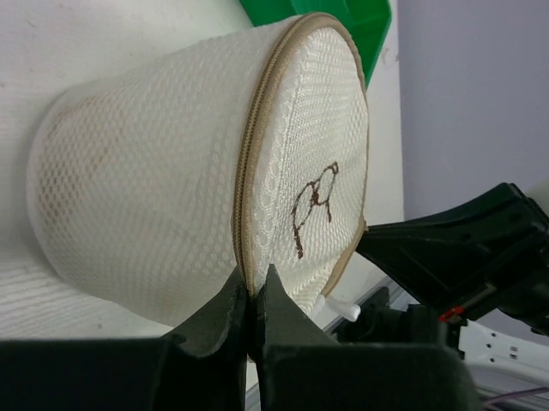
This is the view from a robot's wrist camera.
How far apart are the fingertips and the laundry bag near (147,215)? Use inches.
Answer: 2.1
